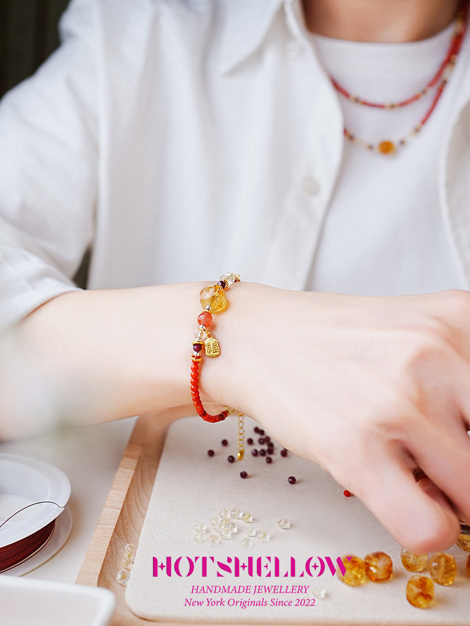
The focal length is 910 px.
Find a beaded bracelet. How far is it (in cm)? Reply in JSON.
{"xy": [212, 348], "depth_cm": 38.6}
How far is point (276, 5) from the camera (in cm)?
54.0
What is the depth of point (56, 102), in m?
0.527
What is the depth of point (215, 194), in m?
0.569
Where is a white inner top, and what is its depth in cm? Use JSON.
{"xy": [387, 178], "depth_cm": 56.4}
